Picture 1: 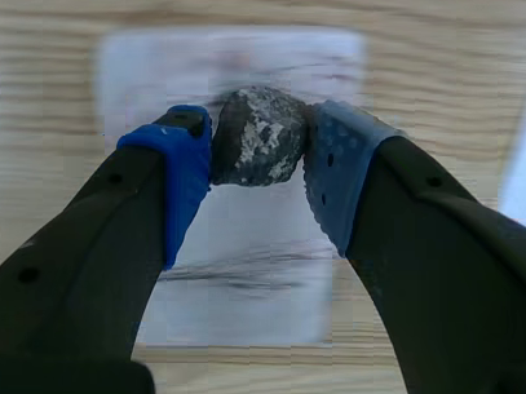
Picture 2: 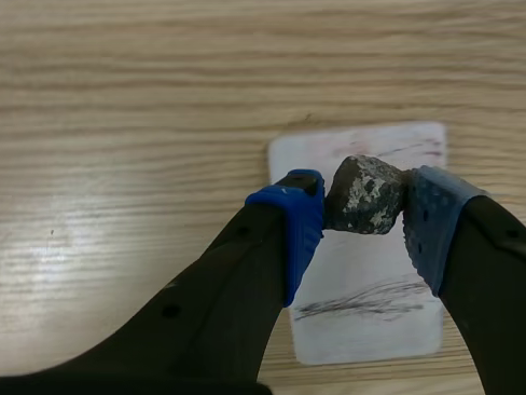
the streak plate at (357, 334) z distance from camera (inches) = 7
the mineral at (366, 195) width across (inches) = 1
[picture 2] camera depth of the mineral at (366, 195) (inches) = 5
